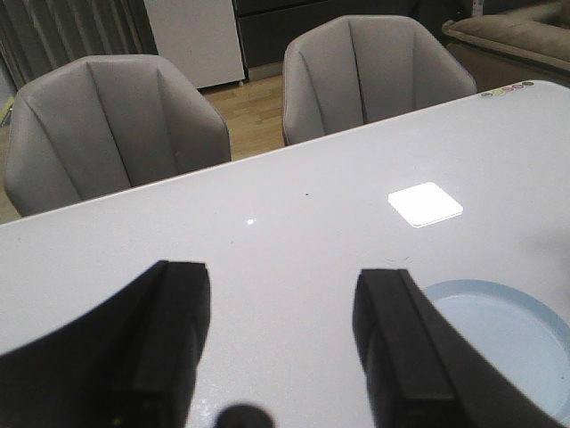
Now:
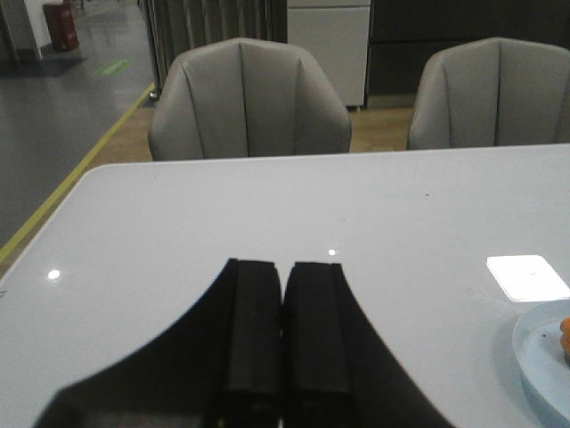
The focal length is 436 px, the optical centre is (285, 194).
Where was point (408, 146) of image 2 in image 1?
[285, 140]
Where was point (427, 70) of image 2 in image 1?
[287, 61]
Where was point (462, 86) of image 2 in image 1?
[323, 68]
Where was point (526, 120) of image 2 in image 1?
[386, 90]
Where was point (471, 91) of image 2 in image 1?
[332, 72]
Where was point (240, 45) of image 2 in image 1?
[87, 65]
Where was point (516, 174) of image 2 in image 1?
[382, 152]
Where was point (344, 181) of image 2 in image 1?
[226, 197]
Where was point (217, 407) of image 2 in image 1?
on the gripper
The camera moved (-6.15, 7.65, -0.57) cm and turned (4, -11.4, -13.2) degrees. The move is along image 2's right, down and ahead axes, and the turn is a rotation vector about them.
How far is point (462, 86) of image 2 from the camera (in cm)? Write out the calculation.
Match in image 1: (323, 68)
Lens distortion: small
Corrected for the turn = (323, 68) rotated by (-4, 11.4, 13.2) degrees = (437, 118)
Parallax in y = 118 - 86 = 32 px
Pixels from centre = 118 - 194 = -76 px
Depth = (focal length · move down - pixels from centre · move ahead) / parallax = (436 · 7.65 - (-76) · (-0.57)) / 32 = (3335.4 - 43.32) / 32 = 3292.08 / 32 = 102.9 cm
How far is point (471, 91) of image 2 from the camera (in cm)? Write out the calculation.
Match in image 1: (332, 72)
Lens distortion: small
Corrected for the turn = (332, 72) rotated by (-4, 11.4, 13.2) degrees = (445, 123)
Parallax in y = 123 - 91 = 32 px
Pixels from centre = 123 - 194 = -71 px
Depth = (focal length · move down - pixels from centre · move ahead) / parallax = (436 · 7.65 - (-71) · (-0.57)) / 32 = (3335.4 - 40.47) / 32 = 3294.93 / 32 = 103.0 cm
